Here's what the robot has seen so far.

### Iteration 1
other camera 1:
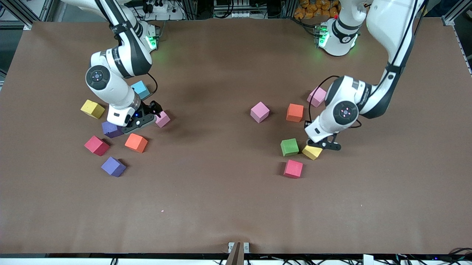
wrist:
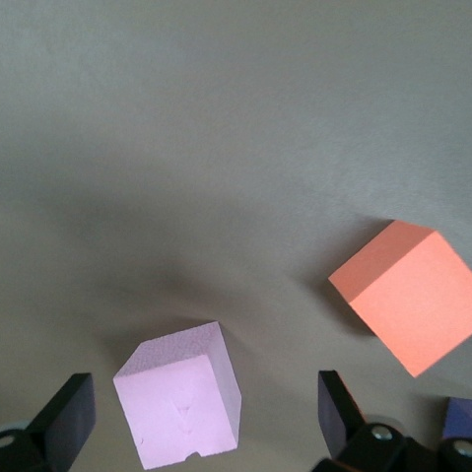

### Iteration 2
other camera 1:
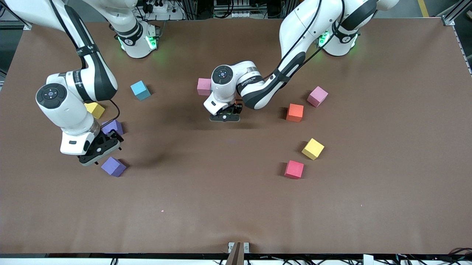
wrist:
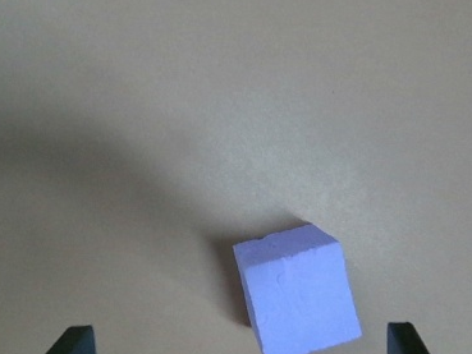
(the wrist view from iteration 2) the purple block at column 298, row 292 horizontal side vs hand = Right.
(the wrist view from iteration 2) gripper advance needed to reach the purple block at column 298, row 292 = 0.117 m.
